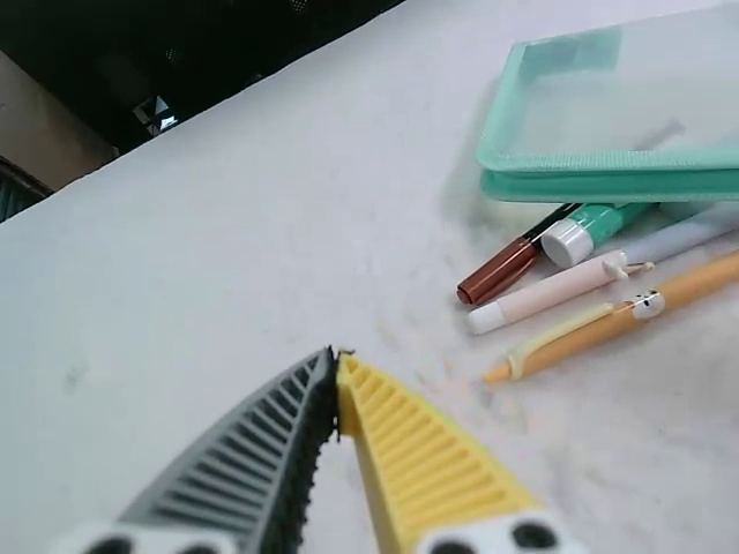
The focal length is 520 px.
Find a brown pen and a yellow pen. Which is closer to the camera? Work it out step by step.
Brown pen: at (516, 259), depth: about 23.6 cm
Yellow pen: at (604, 322), depth: about 20.5 cm
Depths: 20.5 < 23.6
Answer: yellow pen
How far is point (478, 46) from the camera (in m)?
0.376
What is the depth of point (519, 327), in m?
0.226
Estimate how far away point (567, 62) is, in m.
0.298
